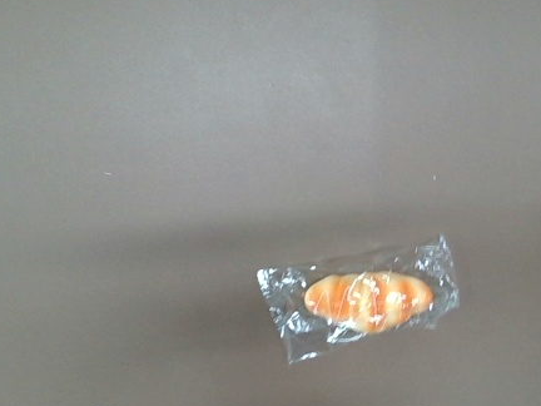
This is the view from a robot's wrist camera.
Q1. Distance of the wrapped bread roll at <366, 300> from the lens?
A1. 49 cm.

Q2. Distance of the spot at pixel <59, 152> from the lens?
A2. 50 cm.

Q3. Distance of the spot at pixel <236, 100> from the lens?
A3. 50 cm.

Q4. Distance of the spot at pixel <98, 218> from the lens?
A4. 51 cm.

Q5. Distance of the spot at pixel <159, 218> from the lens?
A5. 51 cm.

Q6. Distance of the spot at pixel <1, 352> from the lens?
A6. 52 cm.

